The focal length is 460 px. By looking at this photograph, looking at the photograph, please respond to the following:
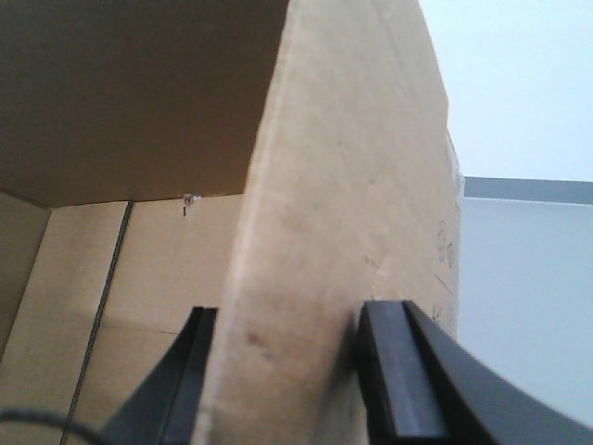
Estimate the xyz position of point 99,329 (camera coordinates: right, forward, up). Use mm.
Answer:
(-164, 390, -103)

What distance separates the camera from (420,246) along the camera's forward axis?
0.581 ft

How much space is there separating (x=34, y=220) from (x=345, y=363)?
447 mm

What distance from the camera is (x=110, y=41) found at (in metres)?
0.206

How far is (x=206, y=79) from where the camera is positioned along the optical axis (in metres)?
0.229

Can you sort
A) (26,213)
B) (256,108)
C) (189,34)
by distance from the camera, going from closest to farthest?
(189,34) < (256,108) < (26,213)

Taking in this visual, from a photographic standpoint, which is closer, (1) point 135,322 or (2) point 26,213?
(1) point 135,322

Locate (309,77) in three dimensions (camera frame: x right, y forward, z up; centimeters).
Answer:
(0.3, 9.3, 2.6)

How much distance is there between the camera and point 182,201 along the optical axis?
41.0cm

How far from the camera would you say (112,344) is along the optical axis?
1.241ft

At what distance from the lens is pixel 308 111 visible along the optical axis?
0.303ft

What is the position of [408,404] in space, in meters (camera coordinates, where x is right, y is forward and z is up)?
(0.018, 0.074, -0.031)

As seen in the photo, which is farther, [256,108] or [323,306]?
[256,108]

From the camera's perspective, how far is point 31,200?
456mm

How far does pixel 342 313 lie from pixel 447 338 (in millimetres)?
23

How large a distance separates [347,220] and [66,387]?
0.365m

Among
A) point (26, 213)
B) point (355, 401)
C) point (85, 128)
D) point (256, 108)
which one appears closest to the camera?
point (355, 401)

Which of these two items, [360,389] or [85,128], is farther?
[85,128]

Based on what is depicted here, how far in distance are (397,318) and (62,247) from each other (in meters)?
0.426

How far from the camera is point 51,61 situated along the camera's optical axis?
0.759 feet

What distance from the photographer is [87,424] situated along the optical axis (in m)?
0.369

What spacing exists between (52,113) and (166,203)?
0.450ft

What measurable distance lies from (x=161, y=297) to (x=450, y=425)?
338 mm
